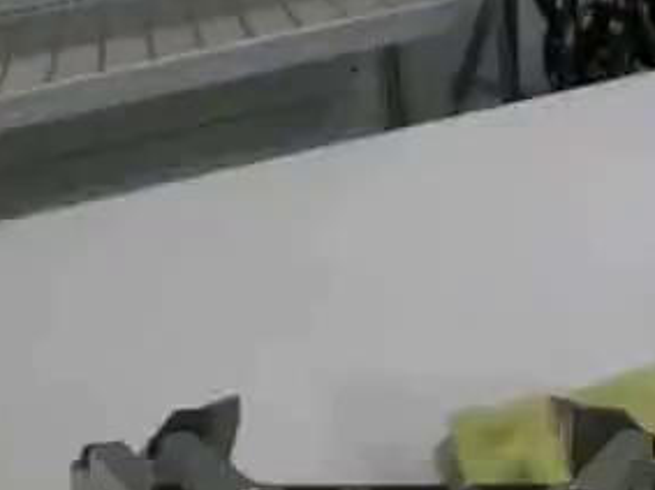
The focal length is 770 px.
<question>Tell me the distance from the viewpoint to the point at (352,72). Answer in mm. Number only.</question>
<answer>1258</answer>
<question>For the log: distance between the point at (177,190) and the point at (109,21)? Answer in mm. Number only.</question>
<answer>685</answer>
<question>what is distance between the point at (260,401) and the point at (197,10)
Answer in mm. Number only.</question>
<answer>843</answer>
